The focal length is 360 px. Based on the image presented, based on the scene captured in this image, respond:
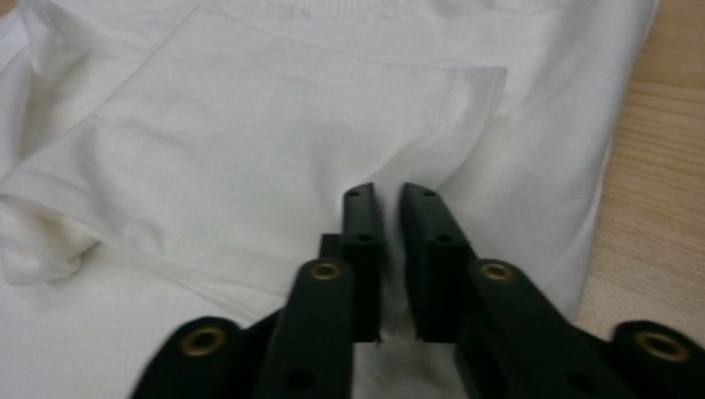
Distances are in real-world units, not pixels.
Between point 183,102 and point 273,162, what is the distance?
0.055 m

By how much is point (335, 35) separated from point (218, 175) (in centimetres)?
8.5

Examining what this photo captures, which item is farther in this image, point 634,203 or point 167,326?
point 634,203

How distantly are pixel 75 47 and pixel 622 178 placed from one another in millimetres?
236

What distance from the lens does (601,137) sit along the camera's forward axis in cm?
9.3

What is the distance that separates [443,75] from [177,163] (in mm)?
96

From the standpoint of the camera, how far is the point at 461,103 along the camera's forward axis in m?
0.116

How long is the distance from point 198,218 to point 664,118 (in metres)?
0.160

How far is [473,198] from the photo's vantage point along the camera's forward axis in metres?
0.096

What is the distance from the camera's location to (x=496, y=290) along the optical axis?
2.54 inches

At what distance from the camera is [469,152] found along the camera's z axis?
10.2 centimetres

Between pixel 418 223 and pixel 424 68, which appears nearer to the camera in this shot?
pixel 418 223

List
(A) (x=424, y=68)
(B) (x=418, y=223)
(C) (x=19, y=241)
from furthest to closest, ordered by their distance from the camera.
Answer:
(A) (x=424, y=68) → (C) (x=19, y=241) → (B) (x=418, y=223)

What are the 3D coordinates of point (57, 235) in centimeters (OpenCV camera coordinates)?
(-8.4, 1.0, 10.3)

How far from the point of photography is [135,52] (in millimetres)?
168

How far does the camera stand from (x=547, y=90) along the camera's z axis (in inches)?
4.21

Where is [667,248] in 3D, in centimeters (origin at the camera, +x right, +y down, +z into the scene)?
(9.2, 1.4, 10.5)

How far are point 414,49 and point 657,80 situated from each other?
0.092 m

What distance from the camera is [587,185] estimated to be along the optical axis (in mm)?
90

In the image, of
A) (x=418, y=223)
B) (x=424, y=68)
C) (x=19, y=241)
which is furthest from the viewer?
(x=424, y=68)

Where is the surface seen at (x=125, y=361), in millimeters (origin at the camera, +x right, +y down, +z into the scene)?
(-66, 47, 105)

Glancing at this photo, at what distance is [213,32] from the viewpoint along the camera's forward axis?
0.166m

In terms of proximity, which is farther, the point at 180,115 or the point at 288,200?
the point at 180,115
